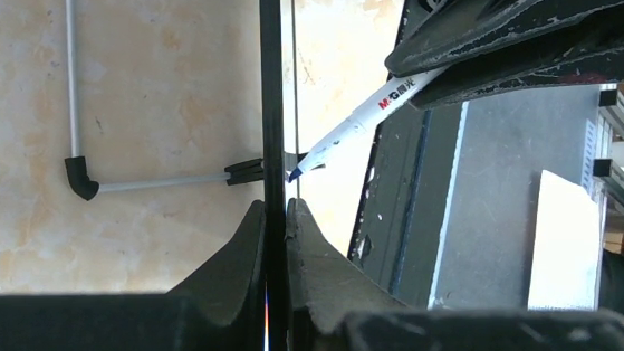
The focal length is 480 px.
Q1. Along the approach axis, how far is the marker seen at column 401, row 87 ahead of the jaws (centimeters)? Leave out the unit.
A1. 4.9

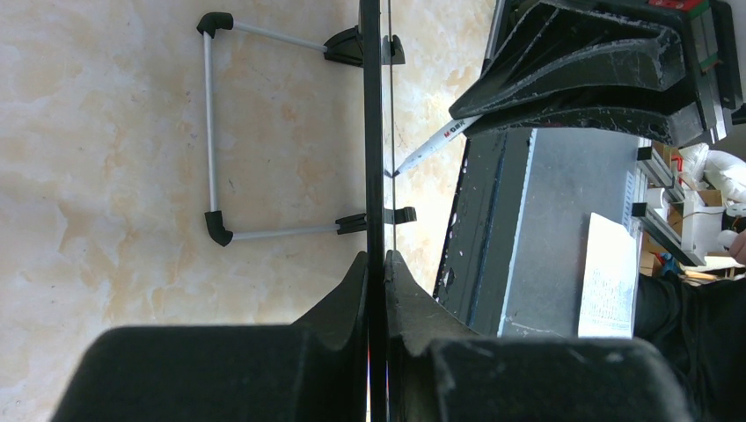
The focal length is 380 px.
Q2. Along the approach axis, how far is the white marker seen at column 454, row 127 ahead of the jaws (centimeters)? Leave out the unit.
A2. 11.4

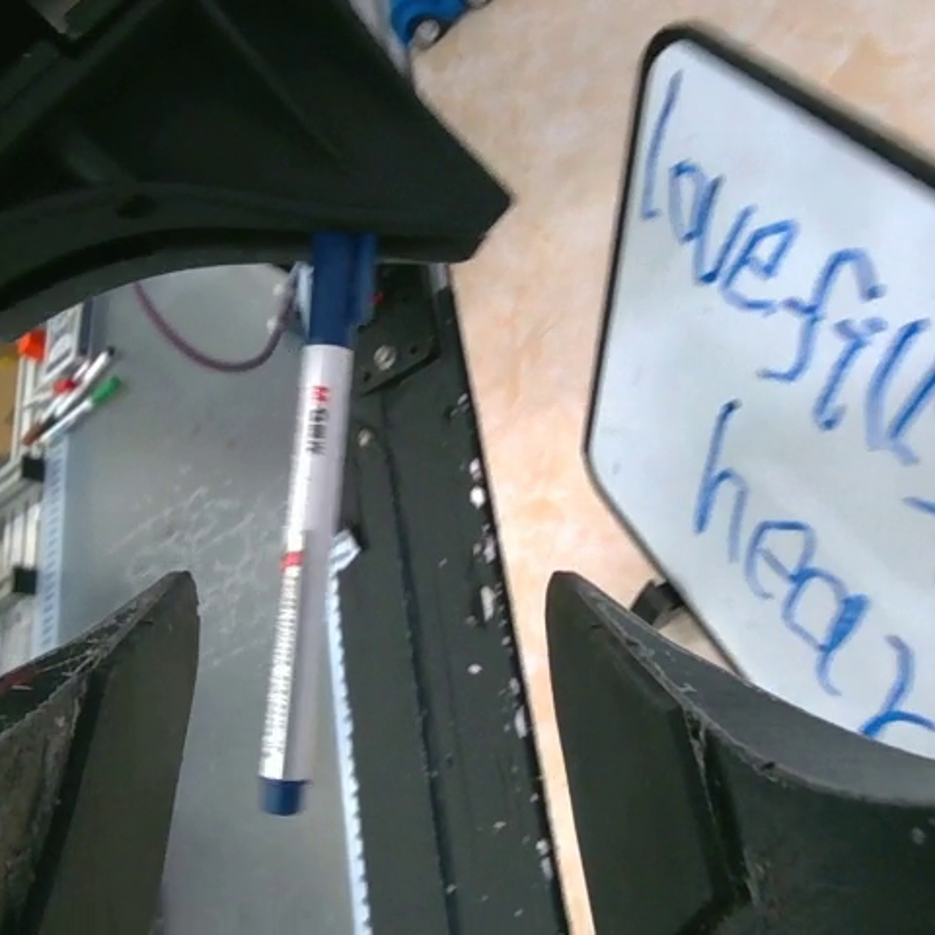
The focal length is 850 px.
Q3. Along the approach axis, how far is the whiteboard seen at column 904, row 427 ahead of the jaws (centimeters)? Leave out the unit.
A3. 6.8

